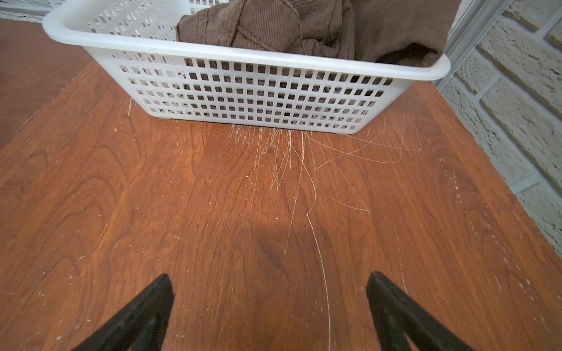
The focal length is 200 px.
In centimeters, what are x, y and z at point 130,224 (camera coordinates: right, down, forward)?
(-12.7, 4.6, 18.0)

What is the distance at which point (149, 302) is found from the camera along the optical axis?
0.07 meters

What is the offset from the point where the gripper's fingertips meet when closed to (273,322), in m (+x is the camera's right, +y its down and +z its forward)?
(0.003, 0.055, 0.053)

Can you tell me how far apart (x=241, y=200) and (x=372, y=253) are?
133 millimetres

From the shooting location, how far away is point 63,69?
0.985 ft

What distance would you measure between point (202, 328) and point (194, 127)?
19.9cm

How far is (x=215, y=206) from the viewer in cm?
19.5

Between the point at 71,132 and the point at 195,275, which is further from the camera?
the point at 71,132

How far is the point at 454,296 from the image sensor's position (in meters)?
0.17

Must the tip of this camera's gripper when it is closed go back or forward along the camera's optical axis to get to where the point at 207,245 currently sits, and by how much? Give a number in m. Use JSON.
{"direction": "forward", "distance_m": 0.080}

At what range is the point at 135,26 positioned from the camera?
251 millimetres

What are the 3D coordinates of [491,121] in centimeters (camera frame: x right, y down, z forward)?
(35.5, -7.5, 31.6)

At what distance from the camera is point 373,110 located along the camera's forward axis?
0.699 ft

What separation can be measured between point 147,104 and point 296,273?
0.753 ft

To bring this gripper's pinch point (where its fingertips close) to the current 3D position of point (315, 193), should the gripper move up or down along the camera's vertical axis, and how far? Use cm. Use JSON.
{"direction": "up", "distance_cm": 2.8}

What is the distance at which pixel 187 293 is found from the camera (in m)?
0.15

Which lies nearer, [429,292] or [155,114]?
[429,292]

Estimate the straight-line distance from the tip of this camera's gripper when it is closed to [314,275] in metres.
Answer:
0.09

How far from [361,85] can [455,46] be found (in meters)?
0.34

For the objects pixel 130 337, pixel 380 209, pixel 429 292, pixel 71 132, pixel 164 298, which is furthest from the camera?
pixel 71 132

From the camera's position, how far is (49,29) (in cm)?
15.0

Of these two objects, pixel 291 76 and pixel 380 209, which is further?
pixel 380 209

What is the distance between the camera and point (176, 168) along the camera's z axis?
0.22 m

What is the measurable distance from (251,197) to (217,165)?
0.06 metres

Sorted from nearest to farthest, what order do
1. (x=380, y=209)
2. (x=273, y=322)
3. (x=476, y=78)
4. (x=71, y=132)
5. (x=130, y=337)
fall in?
(x=130, y=337), (x=273, y=322), (x=380, y=209), (x=71, y=132), (x=476, y=78)

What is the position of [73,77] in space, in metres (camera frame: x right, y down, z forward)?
(-0.291, -0.131, 0.291)

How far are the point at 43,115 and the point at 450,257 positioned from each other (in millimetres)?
480
